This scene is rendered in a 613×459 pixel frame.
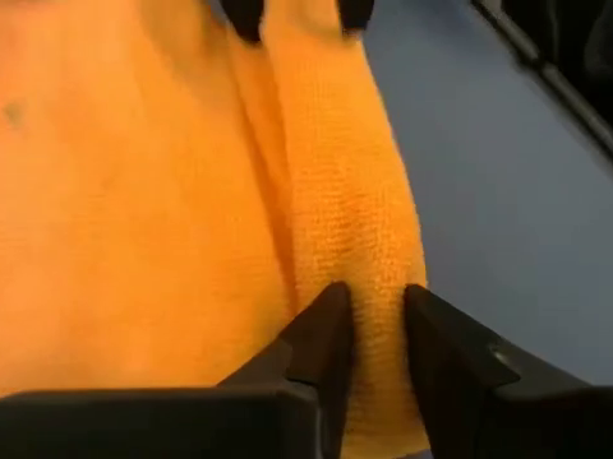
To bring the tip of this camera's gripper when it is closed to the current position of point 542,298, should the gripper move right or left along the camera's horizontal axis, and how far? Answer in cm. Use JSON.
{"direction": "right", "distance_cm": 6.6}

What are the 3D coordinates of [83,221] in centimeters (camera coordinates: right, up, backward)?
(-6.5, 0.2, -12.6)

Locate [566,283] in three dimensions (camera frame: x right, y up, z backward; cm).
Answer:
(9.6, -2.0, -14.5)

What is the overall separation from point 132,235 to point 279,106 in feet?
0.204

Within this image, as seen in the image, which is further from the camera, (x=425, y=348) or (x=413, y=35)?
(x=413, y=35)

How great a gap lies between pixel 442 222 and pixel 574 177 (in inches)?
2.77

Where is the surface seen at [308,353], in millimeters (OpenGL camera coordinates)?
(0, -20, -68)

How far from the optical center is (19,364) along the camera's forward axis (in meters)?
0.108

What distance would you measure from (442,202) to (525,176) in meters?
0.043

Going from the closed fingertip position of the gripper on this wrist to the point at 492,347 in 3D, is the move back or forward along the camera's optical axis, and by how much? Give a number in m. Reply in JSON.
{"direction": "back", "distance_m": 0.041}

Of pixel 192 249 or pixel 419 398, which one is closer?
pixel 419 398

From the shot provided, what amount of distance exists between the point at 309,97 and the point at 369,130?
2.1cm

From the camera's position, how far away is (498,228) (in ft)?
0.498

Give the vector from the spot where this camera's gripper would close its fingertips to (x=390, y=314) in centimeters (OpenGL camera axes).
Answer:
(0.2, 0.0, 1.1)

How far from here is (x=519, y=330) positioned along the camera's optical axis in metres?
0.134

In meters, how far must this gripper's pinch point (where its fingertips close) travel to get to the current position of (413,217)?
0.026

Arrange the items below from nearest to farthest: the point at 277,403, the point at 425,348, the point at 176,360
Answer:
the point at 277,403, the point at 425,348, the point at 176,360

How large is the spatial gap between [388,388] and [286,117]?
0.080 metres

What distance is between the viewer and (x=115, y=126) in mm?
139

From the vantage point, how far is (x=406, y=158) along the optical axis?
15.9 centimetres

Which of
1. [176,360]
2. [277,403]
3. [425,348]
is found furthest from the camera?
[176,360]

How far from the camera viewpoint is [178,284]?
0.396 feet

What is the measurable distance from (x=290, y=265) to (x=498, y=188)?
93 millimetres

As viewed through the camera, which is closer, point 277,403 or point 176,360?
point 277,403

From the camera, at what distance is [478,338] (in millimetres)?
71

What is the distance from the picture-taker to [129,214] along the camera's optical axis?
12.8 centimetres

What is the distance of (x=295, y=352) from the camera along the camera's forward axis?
69 millimetres
